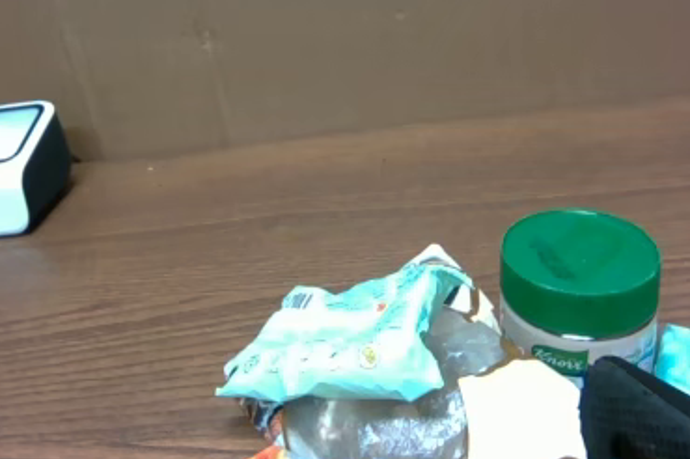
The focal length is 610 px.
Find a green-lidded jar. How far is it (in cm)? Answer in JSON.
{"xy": [582, 262], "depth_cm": 25.8}
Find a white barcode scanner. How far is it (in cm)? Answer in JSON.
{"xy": [6, 172], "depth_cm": 53.6}
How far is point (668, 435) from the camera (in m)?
0.074
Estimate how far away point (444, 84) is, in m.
0.596
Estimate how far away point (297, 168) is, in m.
0.575
